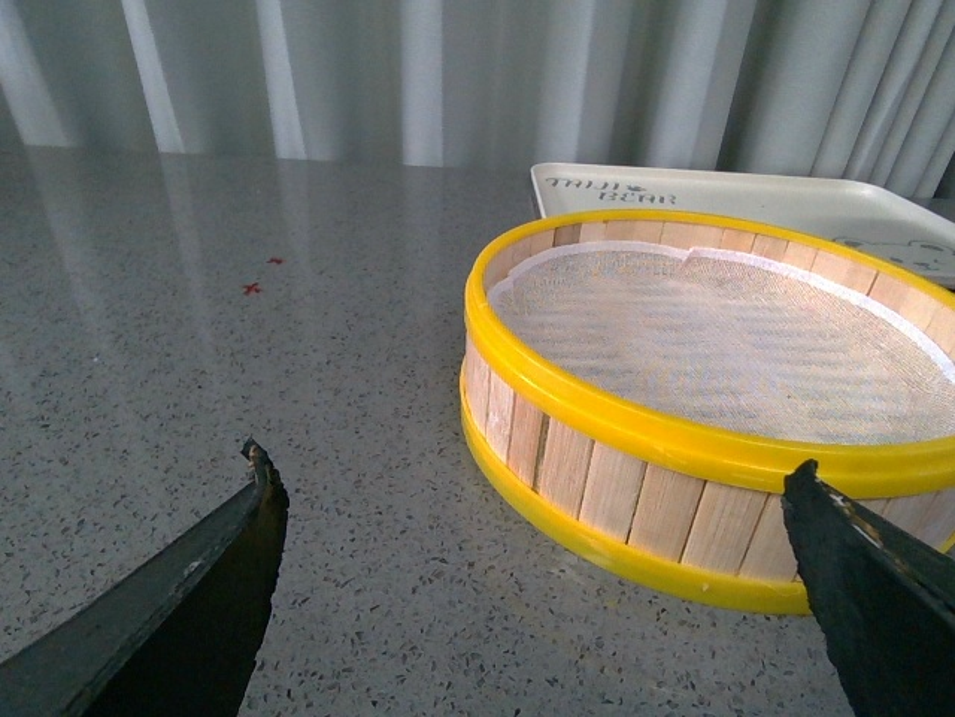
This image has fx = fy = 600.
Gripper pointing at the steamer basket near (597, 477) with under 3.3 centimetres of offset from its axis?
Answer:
No.
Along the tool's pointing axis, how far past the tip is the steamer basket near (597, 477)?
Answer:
The steamer basket near (597, 477) is 7.6 centimetres ahead.
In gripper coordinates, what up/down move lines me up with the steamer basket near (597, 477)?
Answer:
Move 6.1 centimetres down.
